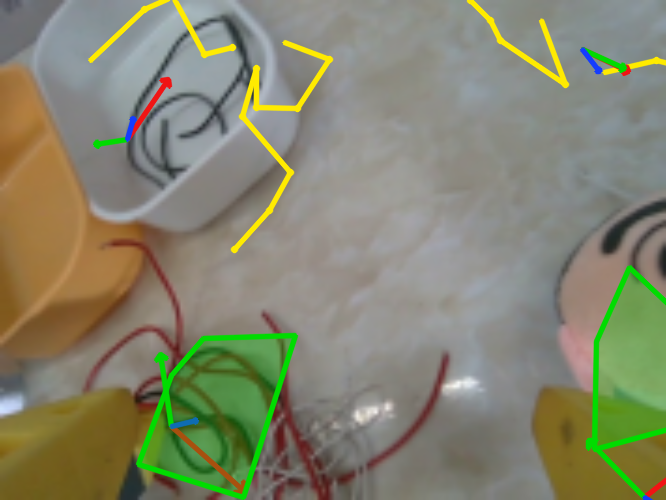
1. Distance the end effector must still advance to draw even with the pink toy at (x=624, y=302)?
4.8 cm from the fingertips.
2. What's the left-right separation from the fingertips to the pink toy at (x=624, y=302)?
My estimate is 9.9 cm right.
